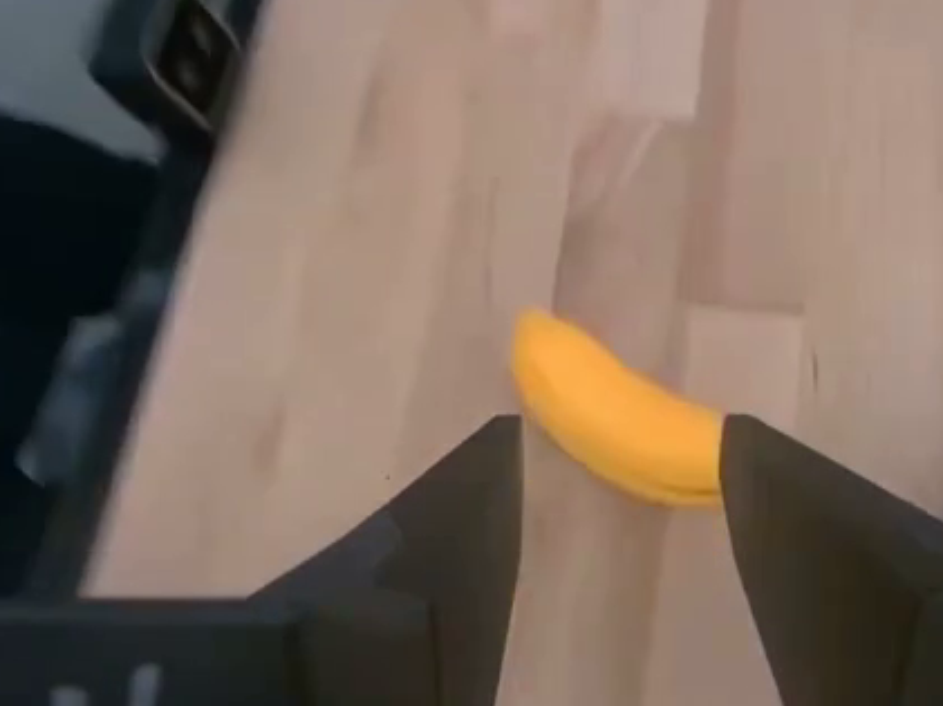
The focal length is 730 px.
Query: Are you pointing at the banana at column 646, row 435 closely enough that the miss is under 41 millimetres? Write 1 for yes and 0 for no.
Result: 0
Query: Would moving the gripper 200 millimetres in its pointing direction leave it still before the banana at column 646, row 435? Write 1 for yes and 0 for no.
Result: 0
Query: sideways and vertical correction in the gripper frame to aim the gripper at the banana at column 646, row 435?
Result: right by 15 millimetres, down by 57 millimetres
